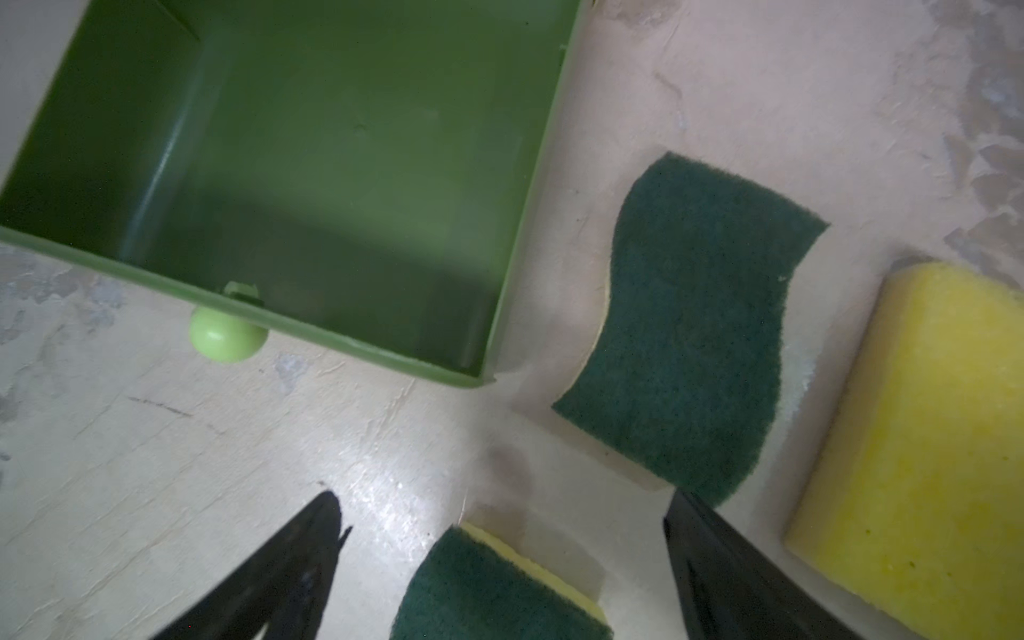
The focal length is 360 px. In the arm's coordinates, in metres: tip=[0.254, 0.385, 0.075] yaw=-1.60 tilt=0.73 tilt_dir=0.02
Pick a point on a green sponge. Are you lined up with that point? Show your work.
Green sponge: pixel (673, 392)
Where the gripper would land if it went straight down: (513, 485)
Gap right in the image ≈ 0.058 m
Gap up in the image ≈ 0.035 m
Image right, in the arm's axes = (cos(yaw), sin(yaw)) = (cos(-1.60), sin(-1.60)) = (-0.029, -1.000)
Image up, in the arm's axes = (-sin(yaw), cos(yaw)) = (1.000, -0.029)
Move = gap right × image right + gap up × image up = 0.058 × (-0.029, -1.000) + 0.035 × (1.000, -0.029) = (0.033, -0.059) m
New position = tip + move = (0.254, 0.385) + (0.033, -0.059) = (0.287, 0.326) m
Distance to move = √(0.033² + (-0.059)²) = 0.068 m
Lined up (within 0.02 m)? 0.068 ≥ 0.02, so no
